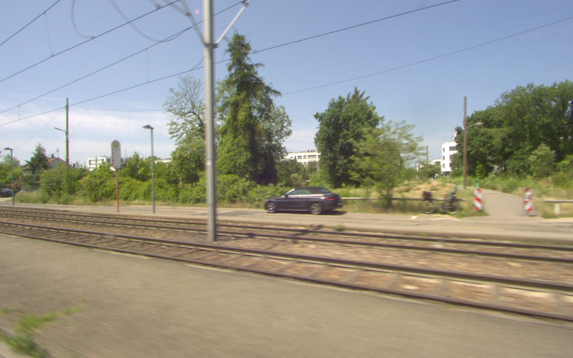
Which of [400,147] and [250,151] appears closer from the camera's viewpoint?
[400,147]

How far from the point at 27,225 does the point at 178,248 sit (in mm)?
9337

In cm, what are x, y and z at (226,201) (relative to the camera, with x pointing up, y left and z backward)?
(-156, 432, -2364)

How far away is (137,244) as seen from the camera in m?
9.31

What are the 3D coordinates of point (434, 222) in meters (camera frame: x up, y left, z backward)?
(-1.70, -5.98, -13.63)

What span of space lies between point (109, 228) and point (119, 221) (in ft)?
10.2

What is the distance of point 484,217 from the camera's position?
16.1 metres

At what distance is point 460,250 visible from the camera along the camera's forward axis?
735cm

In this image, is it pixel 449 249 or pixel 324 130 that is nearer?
pixel 449 249

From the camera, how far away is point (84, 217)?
690 inches

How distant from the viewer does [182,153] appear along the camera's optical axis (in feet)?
115

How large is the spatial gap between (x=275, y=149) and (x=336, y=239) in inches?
1089

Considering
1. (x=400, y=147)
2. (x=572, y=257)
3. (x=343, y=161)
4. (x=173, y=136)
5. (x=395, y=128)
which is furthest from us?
(x=343, y=161)

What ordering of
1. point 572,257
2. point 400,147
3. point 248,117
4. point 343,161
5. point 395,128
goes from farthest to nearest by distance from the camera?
1. point 343,161
2. point 248,117
3. point 395,128
4. point 400,147
5. point 572,257

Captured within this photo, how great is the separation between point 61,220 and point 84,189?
2213 cm

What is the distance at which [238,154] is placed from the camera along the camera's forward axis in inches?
1303

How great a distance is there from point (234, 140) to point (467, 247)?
90.5 feet

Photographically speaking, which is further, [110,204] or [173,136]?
[173,136]

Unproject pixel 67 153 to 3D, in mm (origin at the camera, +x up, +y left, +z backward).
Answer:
(2876, 25461, -38130)

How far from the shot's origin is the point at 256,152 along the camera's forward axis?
119ft

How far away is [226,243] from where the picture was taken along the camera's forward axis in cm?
929

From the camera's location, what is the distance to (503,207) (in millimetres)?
19176

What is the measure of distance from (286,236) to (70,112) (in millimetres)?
38774
